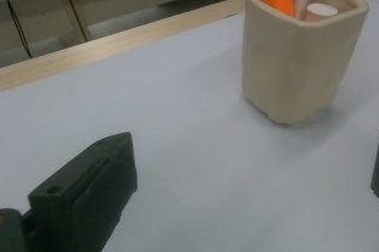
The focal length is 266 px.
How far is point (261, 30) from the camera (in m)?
0.214
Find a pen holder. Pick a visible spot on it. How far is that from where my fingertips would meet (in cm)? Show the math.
Where the fingertips would meet: at (249, 144), depth ≈ 11.4 cm
Pen holder: at (300, 48), depth ≈ 19.4 cm
Forward = object depth - fingertip depth = 19.4 - 11.4 = 8.0 cm
Right of the fingertips ≈ 4.4 cm
Down from the fingertips ≈ -6.5 cm
Total distance = √(forward² + right² + down²) = √(8.0² + 4.4² + (-6.5)²) = 11.2 cm
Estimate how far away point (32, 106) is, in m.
0.283
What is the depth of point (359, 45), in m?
0.382
